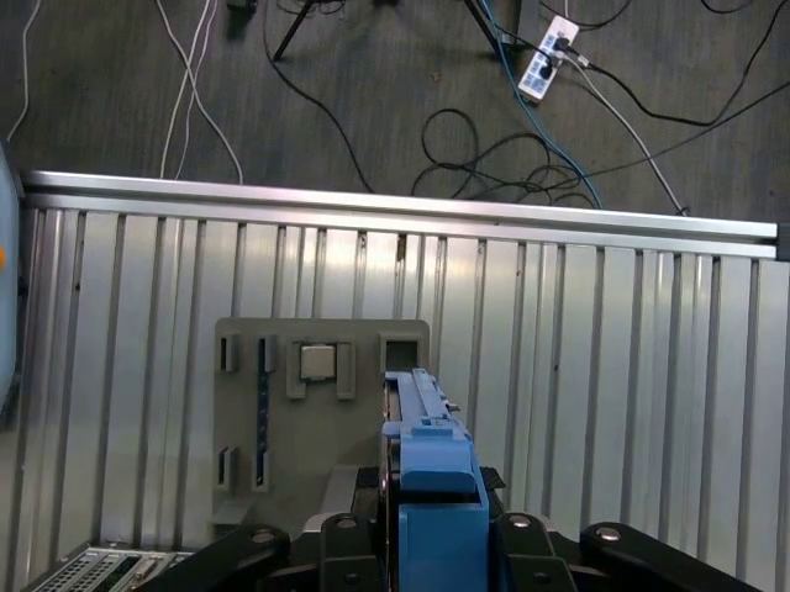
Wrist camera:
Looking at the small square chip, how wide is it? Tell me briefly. About 0.03m.
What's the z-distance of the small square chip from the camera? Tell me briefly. Maybe 0.47m.
